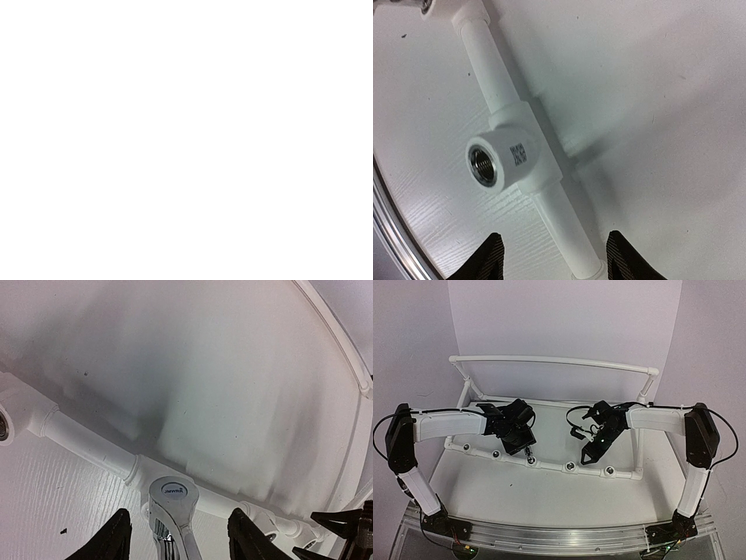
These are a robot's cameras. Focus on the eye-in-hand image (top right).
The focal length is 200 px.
Operator question: is the empty threaded socket at <483, 164> to the gripper's left in this view?
Yes
From the fingertips, how far forward (along the gripper axis) is the empty threaded socket at <483, 164> in inches?
1.4 in
How far up or down in the gripper frame must the TCP shift to be aligned with the empty threaded socket at <483, 164> in inches?
0.9 in up
